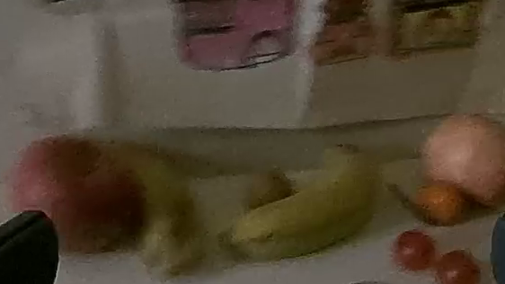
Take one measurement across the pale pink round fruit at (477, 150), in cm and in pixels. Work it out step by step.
True span ≈ 5.1 cm
Opposite edges: (459, 189), (493, 119)
Span in the image = sqrt((493 - 459)^2 + (189 - 119)^2) = 78 px
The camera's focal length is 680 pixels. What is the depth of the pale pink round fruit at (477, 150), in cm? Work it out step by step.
Depth = focal length * true span / span in the image = 680 * 5.1 / 78 = 44.5 cm
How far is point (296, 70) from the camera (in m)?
0.44
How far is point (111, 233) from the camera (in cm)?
35.7
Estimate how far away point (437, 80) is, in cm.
48.1
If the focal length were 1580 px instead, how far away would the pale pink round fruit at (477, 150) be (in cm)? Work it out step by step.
Depth = focal length * true span / span in the image = 1580 * 5.1 / 78 = 103.3 cm
